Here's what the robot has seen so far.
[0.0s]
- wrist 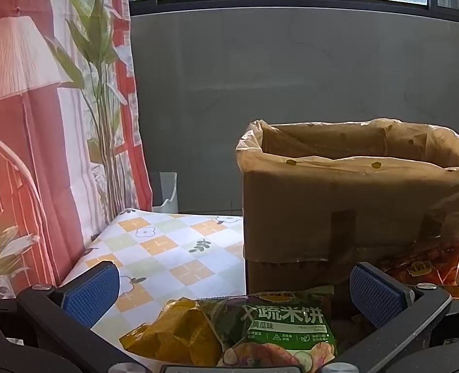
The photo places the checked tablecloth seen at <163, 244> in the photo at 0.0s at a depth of 25.7 inches.
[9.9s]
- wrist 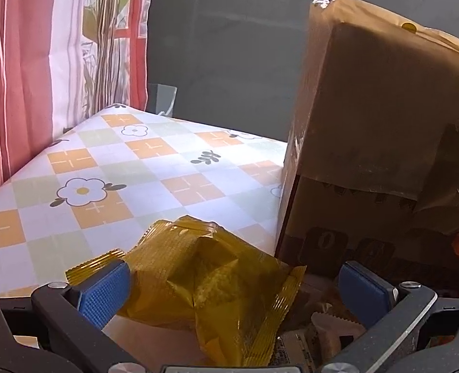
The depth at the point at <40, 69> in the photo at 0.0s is 20.1 inches.
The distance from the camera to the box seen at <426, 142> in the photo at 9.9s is 9.2 inches.
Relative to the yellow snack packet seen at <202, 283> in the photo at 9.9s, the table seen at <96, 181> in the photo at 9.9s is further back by 7.4 inches.
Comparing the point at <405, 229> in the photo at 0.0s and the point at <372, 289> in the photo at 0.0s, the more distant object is the point at <405, 229> in the photo at 0.0s.
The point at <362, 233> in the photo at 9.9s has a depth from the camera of 11.1 inches.
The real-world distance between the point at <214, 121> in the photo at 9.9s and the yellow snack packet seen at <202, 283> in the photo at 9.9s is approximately 57.2 inches.
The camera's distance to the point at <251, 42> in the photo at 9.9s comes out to 55.6 inches.
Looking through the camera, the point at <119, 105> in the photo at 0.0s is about 33.5 inches away.
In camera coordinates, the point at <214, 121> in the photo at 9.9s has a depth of 63.5 inches.
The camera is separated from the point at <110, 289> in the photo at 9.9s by 4.7 inches.
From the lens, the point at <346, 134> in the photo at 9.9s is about 9.6 inches away.
